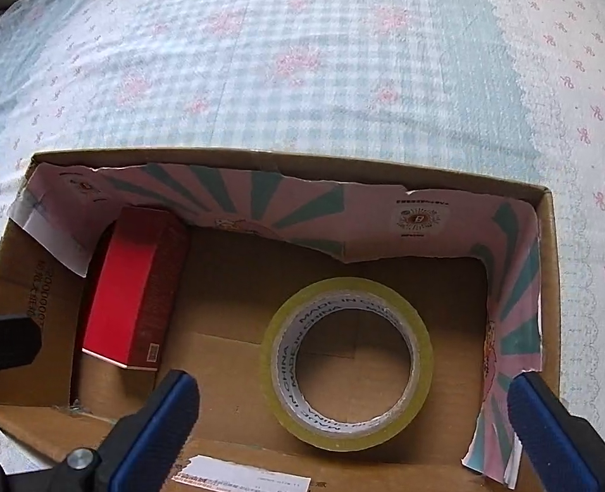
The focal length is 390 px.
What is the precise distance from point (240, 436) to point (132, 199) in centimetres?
17.5

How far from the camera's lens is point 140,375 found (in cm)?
25.5

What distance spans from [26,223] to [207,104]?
186mm

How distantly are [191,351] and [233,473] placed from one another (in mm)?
100

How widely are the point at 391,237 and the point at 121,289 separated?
17.4cm

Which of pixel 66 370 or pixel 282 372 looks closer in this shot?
pixel 282 372

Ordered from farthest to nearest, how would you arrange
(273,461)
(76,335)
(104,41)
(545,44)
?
(104,41)
(545,44)
(76,335)
(273,461)

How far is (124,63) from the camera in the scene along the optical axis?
1.231 ft

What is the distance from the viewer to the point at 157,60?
14.30 inches

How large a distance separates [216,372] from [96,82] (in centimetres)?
35.1

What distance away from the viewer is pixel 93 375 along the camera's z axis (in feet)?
0.854

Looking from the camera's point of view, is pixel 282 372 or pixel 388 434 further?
pixel 282 372

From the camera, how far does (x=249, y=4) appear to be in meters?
0.369

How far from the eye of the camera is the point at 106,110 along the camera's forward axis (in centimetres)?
35.4

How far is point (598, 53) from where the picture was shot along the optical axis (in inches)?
11.14

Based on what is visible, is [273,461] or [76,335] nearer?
[273,461]

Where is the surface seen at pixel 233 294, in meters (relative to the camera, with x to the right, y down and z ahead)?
(-0.048, 0.033, 0.263)

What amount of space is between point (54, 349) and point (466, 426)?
0.293 m

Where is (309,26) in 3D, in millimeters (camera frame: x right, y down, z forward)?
(1, -216, 339)

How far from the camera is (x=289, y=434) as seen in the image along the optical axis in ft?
0.744

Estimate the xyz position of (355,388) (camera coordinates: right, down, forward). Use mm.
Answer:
(32, 90, 233)

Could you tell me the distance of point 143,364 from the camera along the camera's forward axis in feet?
0.775

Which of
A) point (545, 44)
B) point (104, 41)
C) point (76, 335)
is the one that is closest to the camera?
point (76, 335)
